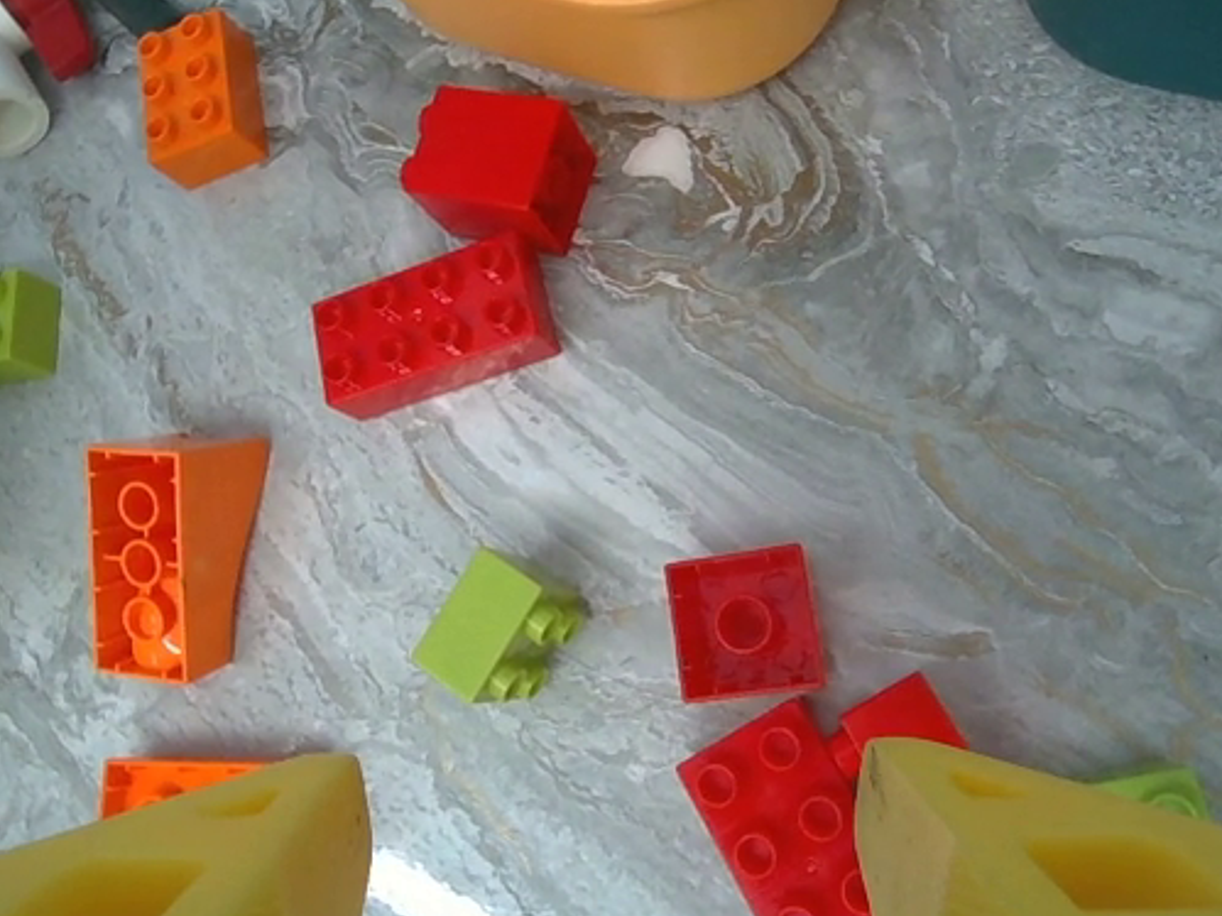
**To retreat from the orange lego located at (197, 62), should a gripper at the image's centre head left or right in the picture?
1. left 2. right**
2

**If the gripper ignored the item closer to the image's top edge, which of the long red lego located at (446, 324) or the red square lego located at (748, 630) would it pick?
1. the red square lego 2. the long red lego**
1

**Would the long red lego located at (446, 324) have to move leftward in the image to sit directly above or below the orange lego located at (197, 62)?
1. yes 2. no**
1

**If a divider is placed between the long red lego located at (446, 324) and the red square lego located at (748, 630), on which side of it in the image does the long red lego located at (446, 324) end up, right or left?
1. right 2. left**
2

